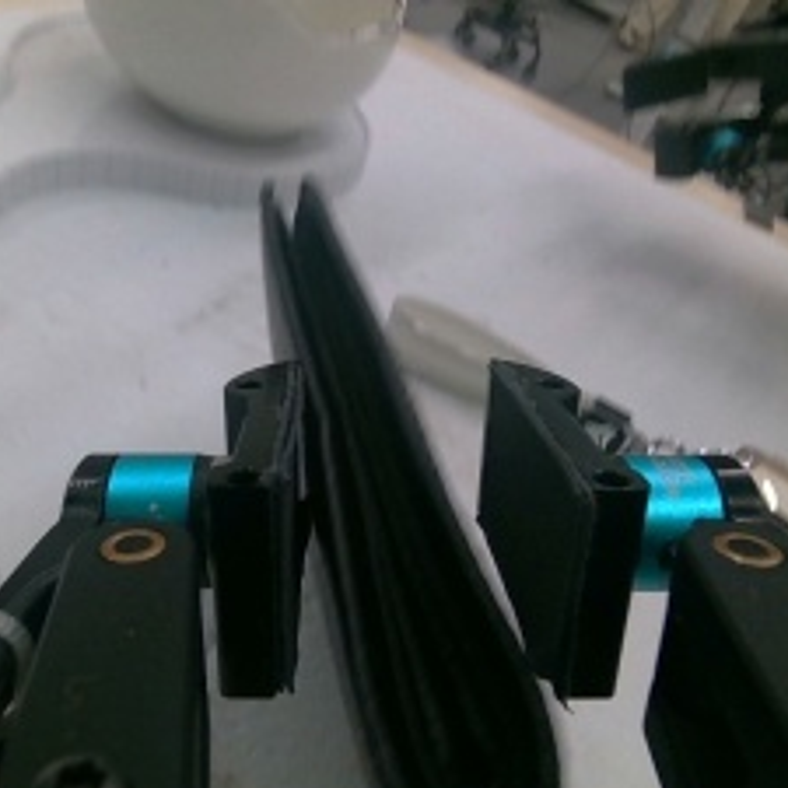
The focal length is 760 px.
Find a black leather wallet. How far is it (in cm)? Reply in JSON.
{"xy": [443, 688], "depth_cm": 9.1}
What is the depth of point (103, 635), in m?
0.061
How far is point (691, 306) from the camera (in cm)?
37.1
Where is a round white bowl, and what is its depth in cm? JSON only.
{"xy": [257, 64], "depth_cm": 28.5}
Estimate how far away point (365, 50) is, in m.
0.299
